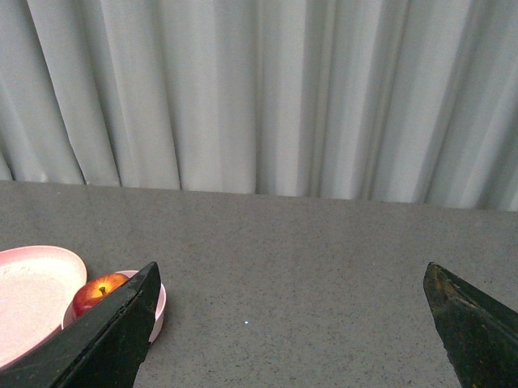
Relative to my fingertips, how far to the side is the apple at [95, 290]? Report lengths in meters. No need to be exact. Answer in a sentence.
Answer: The off-center distance of the apple at [95, 290] from the gripper centerline is 0.19 meters to the left.
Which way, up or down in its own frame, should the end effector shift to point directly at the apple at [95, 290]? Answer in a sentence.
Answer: For pointing at the apple at [95, 290], the required vertical shift in the gripper's own frame is down.
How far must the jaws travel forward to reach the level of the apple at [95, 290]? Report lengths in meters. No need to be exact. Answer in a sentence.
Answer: The forward distance from the fingertips along the gripper's axis to the apple at [95, 290] is 0.19 meters.
